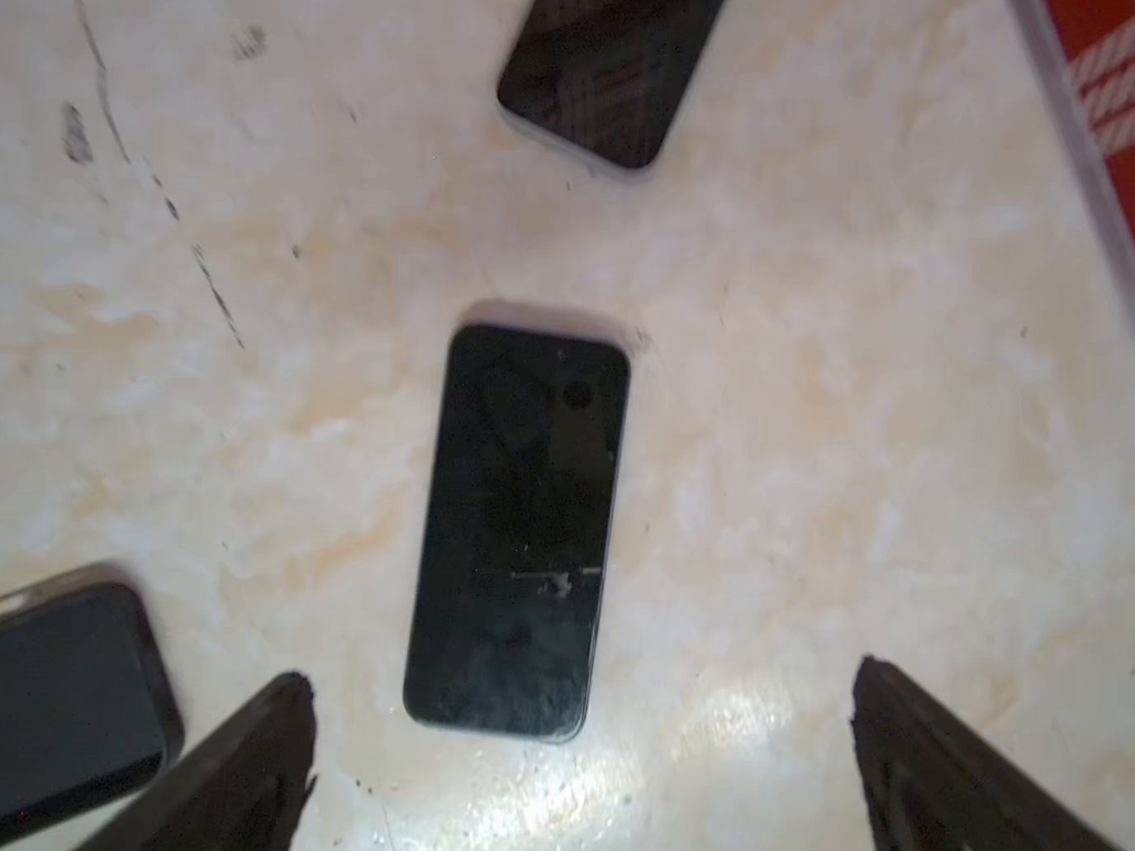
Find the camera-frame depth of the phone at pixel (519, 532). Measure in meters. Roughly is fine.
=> 0.22 m
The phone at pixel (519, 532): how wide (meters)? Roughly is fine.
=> 0.07 m
